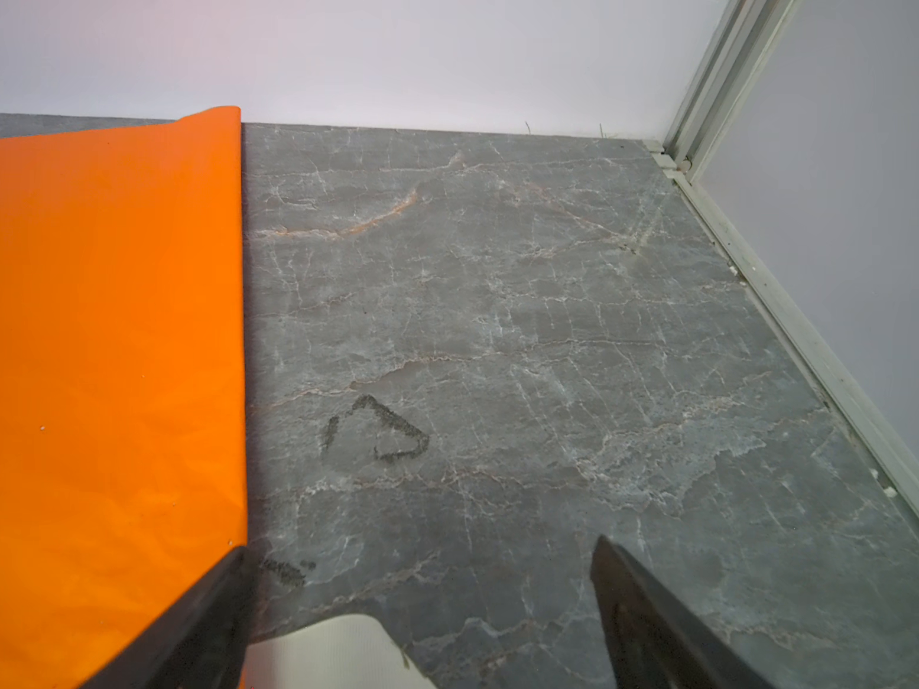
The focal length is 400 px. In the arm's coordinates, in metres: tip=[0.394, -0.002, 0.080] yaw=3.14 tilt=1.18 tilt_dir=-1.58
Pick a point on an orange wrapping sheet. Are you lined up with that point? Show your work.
Orange wrapping sheet: at (51, 407)
Spot straight below the gripper: (418, 617)
Gap right in the image ≈ -0.173 m
Gap up in the image ≈ 0.080 m
Image right, in the arm's axes = (cos(yaw), sin(yaw)) = (cos(3.14), sin(3.14)) = (-1.000, 0.002)
Image up, in the arm's axes = (-sin(yaw), cos(yaw)) = (-0.002, -1.000)
Move = gap right × image right + gap up × image up = -0.173 × (-1.000, 0.002) + 0.080 × (-0.002, -1.000) = (0.173, -0.080) m
Goal = tip + move = (0.394, -0.002) + (0.173, -0.080) = (0.567, -0.082) m
Length of the move = √(0.173² + (-0.080)²) = 0.191 m
Lined up (within 0.02 m)? 0.191 ≥ 0.02, so no
